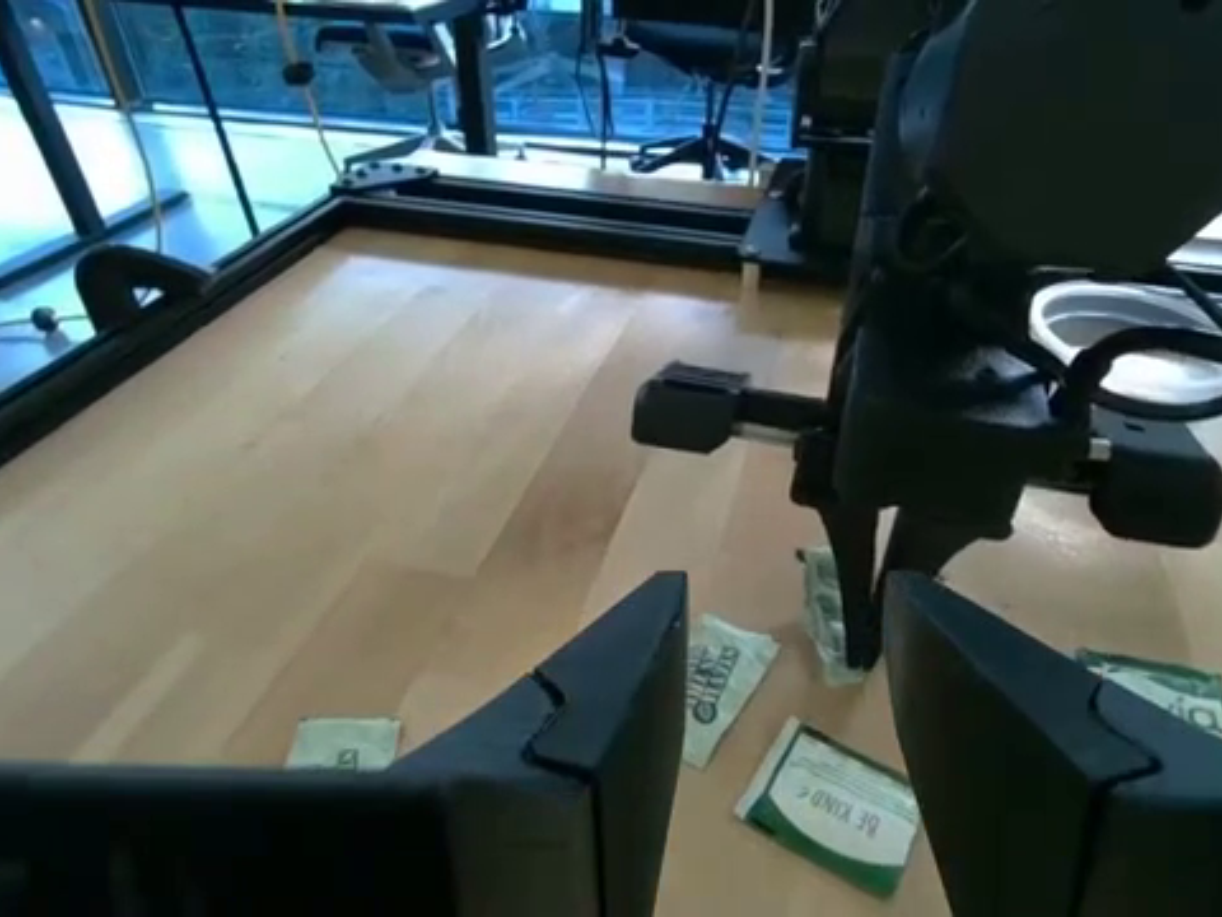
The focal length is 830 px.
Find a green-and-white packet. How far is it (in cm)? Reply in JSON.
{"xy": [337, 742], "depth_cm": 27.2}
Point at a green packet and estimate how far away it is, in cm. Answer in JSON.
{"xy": [828, 801], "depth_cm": 26.1}
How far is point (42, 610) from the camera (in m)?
0.314
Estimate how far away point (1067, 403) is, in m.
0.205
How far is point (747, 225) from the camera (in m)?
0.618
